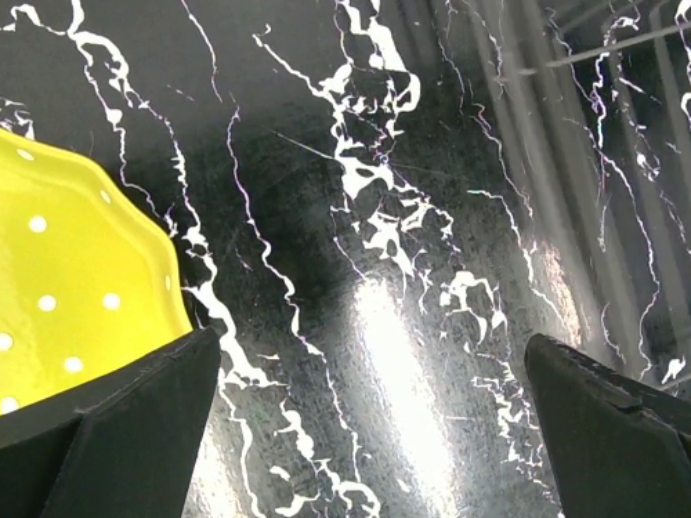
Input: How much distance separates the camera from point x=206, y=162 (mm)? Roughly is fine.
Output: Roughly 277 millimetres from the viewpoint.
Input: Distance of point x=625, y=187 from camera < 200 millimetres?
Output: no
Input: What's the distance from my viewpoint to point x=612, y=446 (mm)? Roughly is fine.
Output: 93 millimetres.
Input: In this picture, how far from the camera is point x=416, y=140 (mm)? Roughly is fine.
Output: Maybe 293 millimetres.
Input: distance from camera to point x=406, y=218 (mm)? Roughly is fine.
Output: Around 293 millimetres.
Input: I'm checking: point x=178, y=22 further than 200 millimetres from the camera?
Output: yes
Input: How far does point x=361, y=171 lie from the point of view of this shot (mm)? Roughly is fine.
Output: Approximately 289 millimetres.
